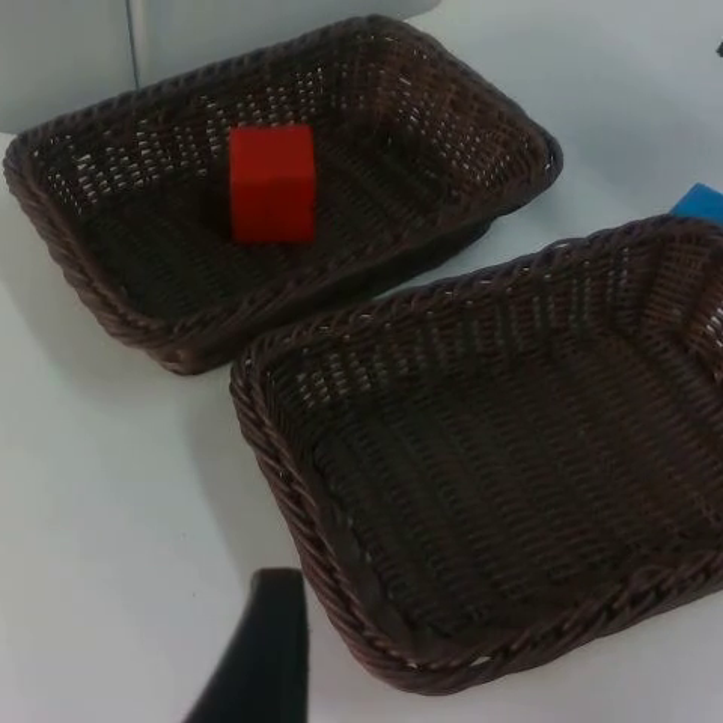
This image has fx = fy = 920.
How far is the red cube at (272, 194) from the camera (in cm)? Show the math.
Real size: about 6.7 cm
Edges: (272, 127), (272, 241)
Apparent size = 241 - 127 = 114 px
Distance from the camera = focal length * real size / apparent size = 920 * 6.7 / 114 = 54.1 cm
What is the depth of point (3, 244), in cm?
59.2
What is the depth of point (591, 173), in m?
0.63
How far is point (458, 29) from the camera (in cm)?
74.0
